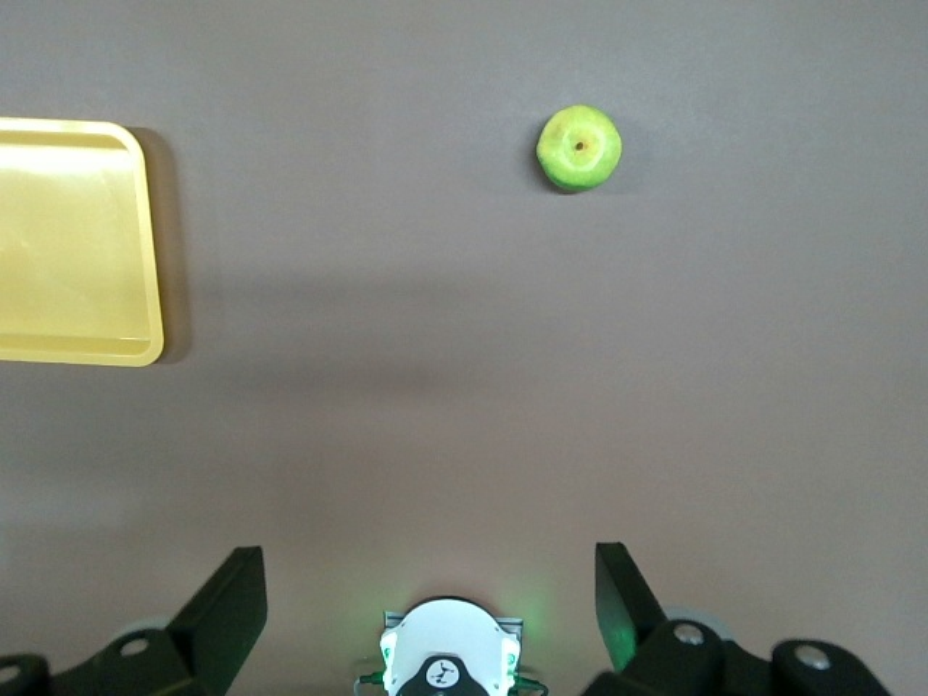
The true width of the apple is 3 inches.
